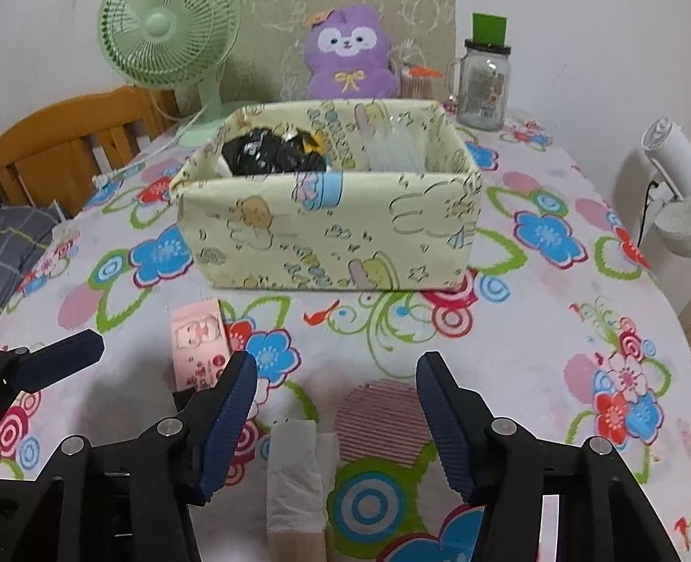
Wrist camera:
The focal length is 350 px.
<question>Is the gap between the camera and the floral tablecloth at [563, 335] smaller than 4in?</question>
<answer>No.</answer>
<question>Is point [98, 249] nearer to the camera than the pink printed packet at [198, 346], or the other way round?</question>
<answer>The pink printed packet at [198, 346].</answer>
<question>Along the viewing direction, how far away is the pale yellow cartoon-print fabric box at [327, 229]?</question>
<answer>20.6cm.</answer>
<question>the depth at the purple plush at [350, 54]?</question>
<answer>43.6cm.</answer>
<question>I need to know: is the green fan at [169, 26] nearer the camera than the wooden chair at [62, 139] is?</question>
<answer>Yes.</answer>
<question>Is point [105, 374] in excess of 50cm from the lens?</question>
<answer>No.</answer>
